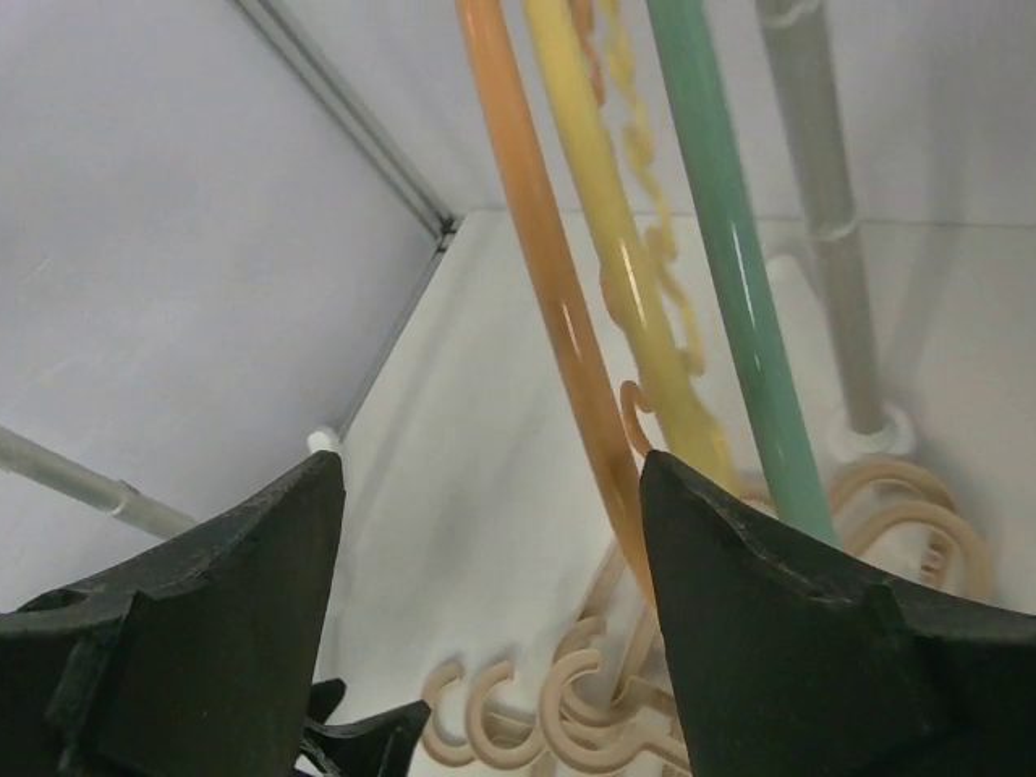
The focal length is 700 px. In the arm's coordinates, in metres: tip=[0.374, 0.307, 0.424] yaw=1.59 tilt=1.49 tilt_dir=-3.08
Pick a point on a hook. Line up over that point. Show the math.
Hook: pixel (648, 740)
Spot straight below the gripper: (787, 721)
Offset right in the image ≈ -0.083 m
Offset up in the image ≈ -0.009 m
Image right, in the arm's axes = (cos(yaw), sin(yaw)) = (cos(1.59), sin(1.59)) = (-0.019, 1.000)
Image up, in the arm's axes = (-sin(yaw), cos(yaw)) = (-1.000, -0.019)
Move = offset right × image right + offset up × image up = -0.083 × (-0.019, 1.000) + (-0.009) × (-1.000, -0.019) = (0.011, -0.083) m
New position = tip + move = (0.374, 0.307) + (0.011, -0.083) = (0.385, 0.224) m
Length of the move = √(0.011² + (-0.083)²) = 0.084 m
Lined up already (within 0.02 m)? 0.084 ≥ 0.02, so no
